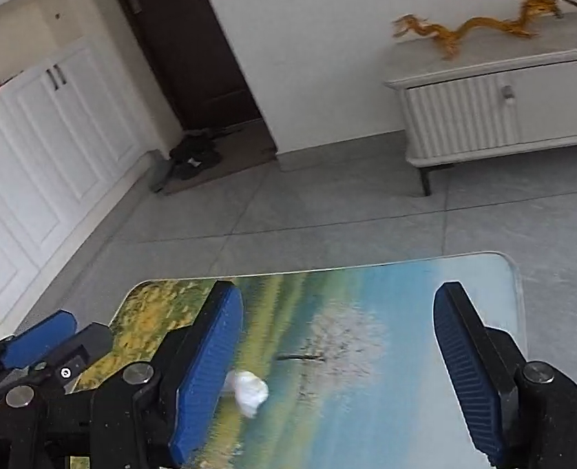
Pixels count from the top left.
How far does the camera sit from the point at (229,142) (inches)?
Approximately 91.9in

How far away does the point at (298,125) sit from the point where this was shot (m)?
Approximately 1.638m

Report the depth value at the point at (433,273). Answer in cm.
Approximately 44.9cm

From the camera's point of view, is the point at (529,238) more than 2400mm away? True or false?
False

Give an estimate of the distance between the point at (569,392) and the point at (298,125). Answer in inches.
Approximately 64.5in

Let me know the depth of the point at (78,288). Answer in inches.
Approximately 72.7in

